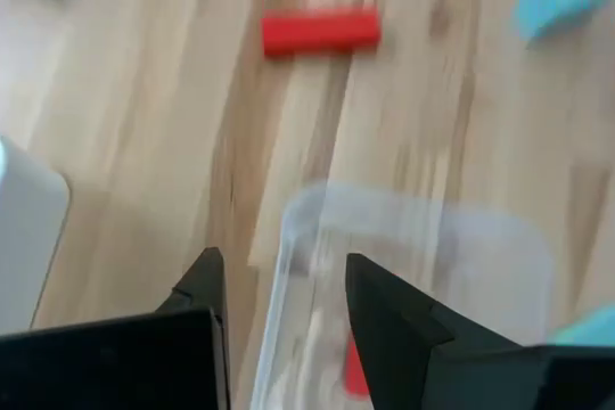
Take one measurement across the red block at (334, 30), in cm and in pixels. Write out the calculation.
Real size: about 8.9 cm
Edges: (262, 35), (379, 28)
Size in pixels = sqrt((379 - 262)^2 + (35 - 28)^2) = 117 px
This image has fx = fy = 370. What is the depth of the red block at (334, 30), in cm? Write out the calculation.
Depth = focal length * real size / size in pixels = 370 * 8.9 / 117 = 28.1 cm
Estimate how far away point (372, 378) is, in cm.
8.3
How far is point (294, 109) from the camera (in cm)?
28.1
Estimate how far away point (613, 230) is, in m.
0.275
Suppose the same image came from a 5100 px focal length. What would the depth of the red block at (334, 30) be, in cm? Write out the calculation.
Depth = focal length * real size / size in pixels = 5100 * 8.9 / 117 = 387.9 cm
